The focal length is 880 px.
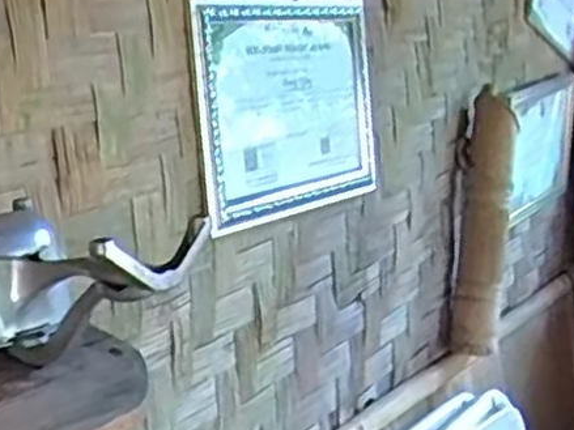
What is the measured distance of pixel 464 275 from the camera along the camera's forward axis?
57.36 inches

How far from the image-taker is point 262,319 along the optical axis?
107.9 cm

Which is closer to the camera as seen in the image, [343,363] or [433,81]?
[343,363]

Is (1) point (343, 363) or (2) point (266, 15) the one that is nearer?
(2) point (266, 15)

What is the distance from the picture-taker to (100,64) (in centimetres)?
82.6

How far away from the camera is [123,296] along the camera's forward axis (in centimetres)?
56.3

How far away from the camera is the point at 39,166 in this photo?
2.552ft

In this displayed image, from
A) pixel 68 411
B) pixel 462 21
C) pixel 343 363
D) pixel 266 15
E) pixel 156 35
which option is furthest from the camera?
pixel 462 21

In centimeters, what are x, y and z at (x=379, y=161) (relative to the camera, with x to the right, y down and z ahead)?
(13.2, -7.7, 127.0)

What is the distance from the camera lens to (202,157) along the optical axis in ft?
3.110

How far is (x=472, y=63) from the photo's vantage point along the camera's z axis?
1537mm

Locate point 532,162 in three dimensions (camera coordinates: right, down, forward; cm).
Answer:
(48.8, -10.4, 178.9)

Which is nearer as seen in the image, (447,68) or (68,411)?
(68,411)

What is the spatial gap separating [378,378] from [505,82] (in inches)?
25.10

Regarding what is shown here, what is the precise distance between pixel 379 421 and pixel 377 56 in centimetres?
53.3

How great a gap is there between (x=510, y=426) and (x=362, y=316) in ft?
1.194

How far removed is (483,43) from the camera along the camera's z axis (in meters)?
1.579

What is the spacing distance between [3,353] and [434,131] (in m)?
0.932

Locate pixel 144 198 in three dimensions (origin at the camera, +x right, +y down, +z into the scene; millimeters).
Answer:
(-145, -17, 886)

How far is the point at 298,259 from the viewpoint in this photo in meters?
1.121

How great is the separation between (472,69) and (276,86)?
0.590 m

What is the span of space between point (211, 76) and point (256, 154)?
0.120 meters

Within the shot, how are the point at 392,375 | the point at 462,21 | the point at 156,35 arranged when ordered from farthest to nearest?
1. the point at 462,21
2. the point at 392,375
3. the point at 156,35
